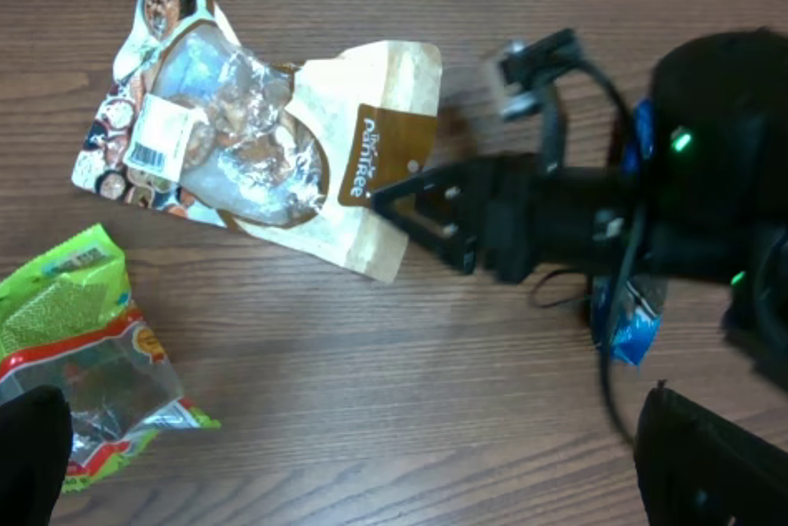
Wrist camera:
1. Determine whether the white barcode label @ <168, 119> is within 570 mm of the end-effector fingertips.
Yes
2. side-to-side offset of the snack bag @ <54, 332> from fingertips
169 mm left
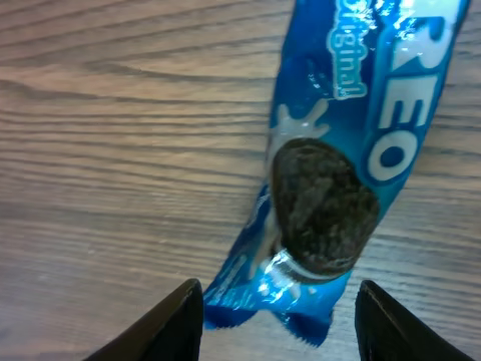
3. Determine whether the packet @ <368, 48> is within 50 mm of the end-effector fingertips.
No
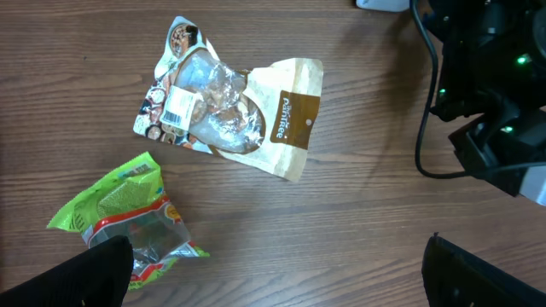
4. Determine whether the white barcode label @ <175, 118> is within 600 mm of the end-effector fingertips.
Yes
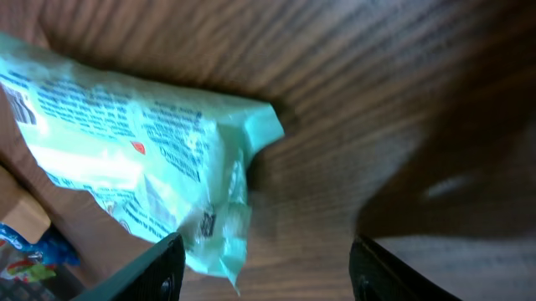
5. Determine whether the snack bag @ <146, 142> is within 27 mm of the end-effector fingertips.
No
